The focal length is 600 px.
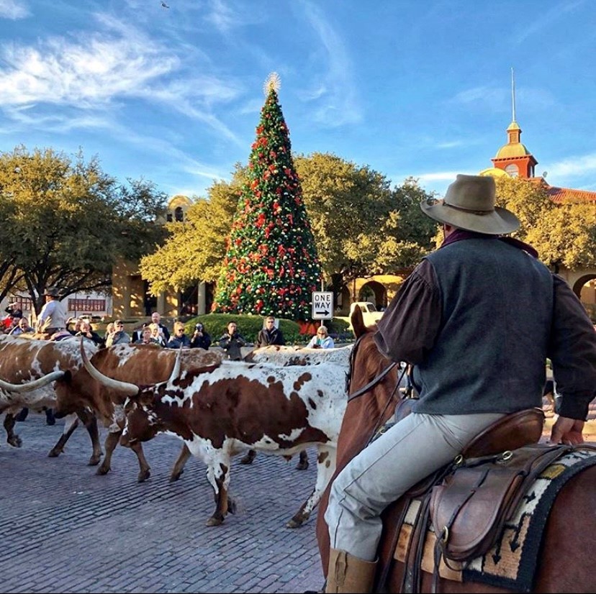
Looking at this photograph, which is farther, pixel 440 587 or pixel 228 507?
pixel 228 507

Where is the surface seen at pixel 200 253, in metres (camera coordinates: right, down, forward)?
(-5.47, -2.44, 33.78)

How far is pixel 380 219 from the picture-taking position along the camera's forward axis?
38312mm

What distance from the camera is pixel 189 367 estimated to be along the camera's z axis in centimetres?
817

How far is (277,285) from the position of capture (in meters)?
23.6

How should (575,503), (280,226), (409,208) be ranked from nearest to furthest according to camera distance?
(575,503)
(280,226)
(409,208)

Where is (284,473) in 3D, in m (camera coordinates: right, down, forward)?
(-0.18, 2.37, 8.06)

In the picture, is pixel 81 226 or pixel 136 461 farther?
pixel 81 226

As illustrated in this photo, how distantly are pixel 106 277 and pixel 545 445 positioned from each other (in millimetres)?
43499

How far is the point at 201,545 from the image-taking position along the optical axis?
5.38 meters

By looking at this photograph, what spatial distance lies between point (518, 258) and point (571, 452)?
2.62 feet

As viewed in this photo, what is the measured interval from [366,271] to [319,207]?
5.30m

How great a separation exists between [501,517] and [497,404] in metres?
0.44

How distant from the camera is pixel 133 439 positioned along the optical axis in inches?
263

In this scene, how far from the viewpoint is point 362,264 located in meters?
38.1

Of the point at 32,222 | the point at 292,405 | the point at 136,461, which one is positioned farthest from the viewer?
the point at 32,222

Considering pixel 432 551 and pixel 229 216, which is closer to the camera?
pixel 432 551

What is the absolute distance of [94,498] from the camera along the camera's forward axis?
6.76 metres

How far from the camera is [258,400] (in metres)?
6.19

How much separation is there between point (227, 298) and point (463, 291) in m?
21.8

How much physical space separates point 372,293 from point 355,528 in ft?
153

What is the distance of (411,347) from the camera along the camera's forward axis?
2.43 meters

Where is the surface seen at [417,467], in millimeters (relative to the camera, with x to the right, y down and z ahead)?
(482, 687, 2420)
